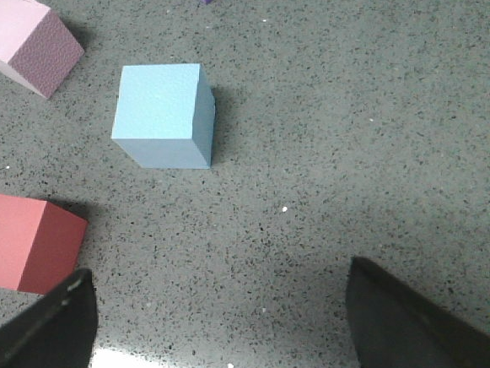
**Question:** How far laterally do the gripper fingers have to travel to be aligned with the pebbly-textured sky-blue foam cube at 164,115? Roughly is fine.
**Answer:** Left: 4 centimeters

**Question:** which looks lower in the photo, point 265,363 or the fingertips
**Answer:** Point 265,363

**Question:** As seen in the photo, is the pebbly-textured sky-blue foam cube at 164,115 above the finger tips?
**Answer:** Yes

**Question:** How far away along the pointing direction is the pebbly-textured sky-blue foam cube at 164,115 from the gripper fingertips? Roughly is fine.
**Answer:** 19 centimeters

